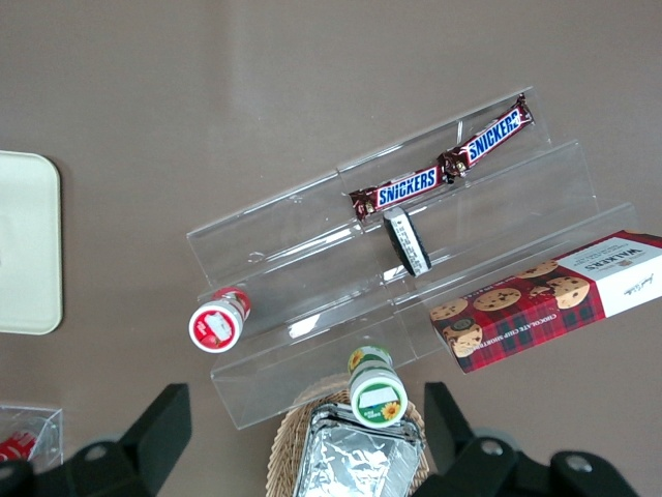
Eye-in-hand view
What's the distance between the spot at pixel <172, 231> and the spot at pixel <97, 211>, in millimeters? -> Straight-line distance, the spot at pixel <172, 231> to the spot at pixel <97, 211>: 103 mm.
Give an estimate of the distance between the spot at pixel <201, 396> and the spot at pixel <146, 275>. In millimeters, please. -> A string stretched from the spot at pixel <201, 396> to the spot at pixel <146, 275> would measure 195 mm.
For this image, determine the depth of the spot at pixel <146, 275>. In millimeters, please. -> The spot at pixel <146, 275> is at a depth of 580 mm.
Estimate how far from the lens the spot at pixel <172, 231> is. In millimeters, please. -> The camera sees the spot at pixel <172, 231> at a depth of 571 mm.
How far is the spot at pixel <502, 426> from where the picture was taken, in millimeters? -> The camera is separated from the spot at pixel <502, 426> by 627 mm.
how far is the spot at pixel <502, 426> from the spot at pixel <392, 262> in real life
In millimeters, please. -> The segment joining the spot at pixel <392, 262> and the spot at pixel <502, 426> has a length of 306 mm.
Tell me the distance from the viewpoint to the spot at pixel <97, 211>. In millimeters, please. -> Relative to the camera, the spot at pixel <97, 211> sits at a depth of 567 mm.
